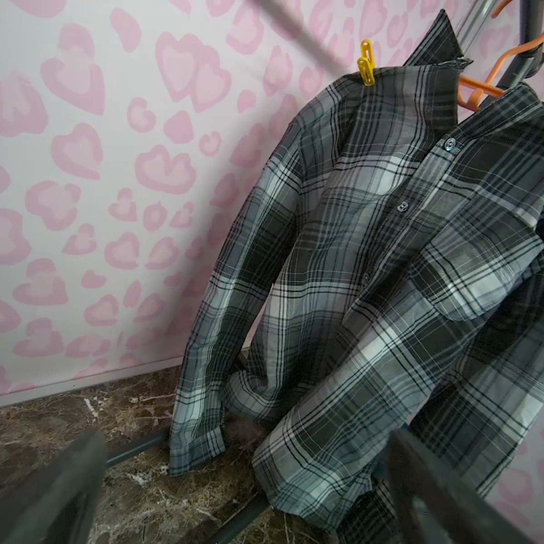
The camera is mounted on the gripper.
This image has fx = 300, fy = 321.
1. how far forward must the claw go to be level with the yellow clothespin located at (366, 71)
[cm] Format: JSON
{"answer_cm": 34.8}
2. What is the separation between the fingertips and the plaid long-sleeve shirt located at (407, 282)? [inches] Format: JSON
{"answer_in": 11.3}
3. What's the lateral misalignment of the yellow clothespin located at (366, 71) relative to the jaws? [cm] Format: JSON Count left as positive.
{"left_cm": -14.2}
